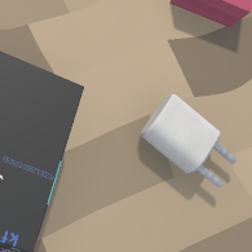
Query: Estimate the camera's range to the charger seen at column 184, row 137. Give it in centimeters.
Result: It's 28.1 cm away.
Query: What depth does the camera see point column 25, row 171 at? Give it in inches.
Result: The camera is 8.5 in from point column 25, row 171.
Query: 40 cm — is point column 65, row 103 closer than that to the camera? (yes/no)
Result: Yes.
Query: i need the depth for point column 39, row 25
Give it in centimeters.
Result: The depth is 28.2 cm.
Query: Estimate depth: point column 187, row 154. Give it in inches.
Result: Roughly 11.0 in from the viewpoint.
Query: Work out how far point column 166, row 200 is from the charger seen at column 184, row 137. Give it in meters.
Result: The distance is about 0.038 m.
